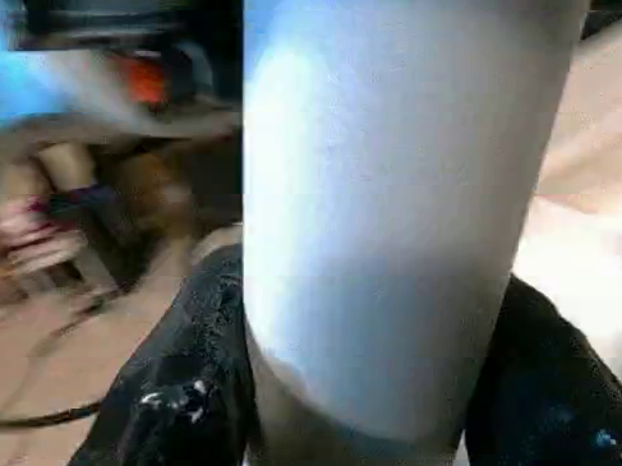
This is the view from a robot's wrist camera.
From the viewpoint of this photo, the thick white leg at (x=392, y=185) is 5.8 centimetres away.
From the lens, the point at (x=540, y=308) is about 8.0 centimetres away.
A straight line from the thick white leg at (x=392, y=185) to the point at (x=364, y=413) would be 3.4 centimetres long.
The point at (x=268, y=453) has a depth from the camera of 8.2 centimetres.
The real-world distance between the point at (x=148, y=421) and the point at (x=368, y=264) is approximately 3.4 centimetres.
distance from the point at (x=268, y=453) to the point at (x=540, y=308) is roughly 5.0 centimetres
